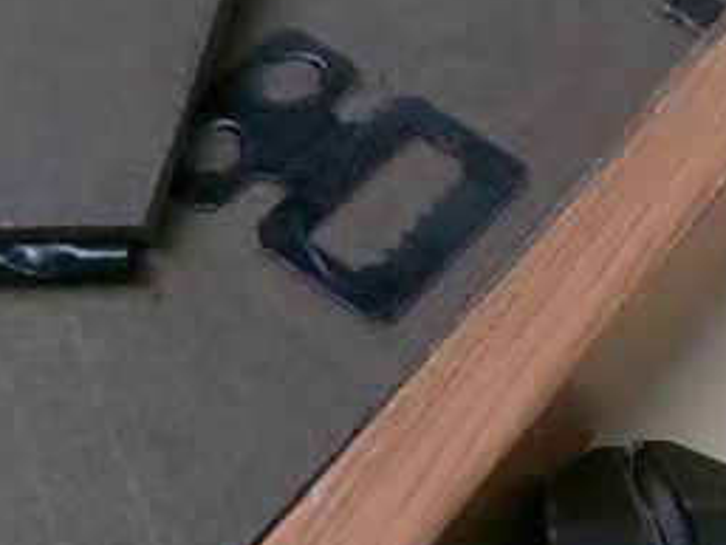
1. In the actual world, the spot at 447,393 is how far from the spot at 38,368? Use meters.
About 0.034 meters, straight-line.
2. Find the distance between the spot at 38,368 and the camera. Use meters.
Somewhere near 0.092 meters.
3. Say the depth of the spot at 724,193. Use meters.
The depth is 0.089 meters.
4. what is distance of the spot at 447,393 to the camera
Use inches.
Roughly 3.2 inches from the viewpoint.
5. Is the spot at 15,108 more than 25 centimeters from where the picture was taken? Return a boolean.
false
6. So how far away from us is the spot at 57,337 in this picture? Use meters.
The depth is 0.094 meters.
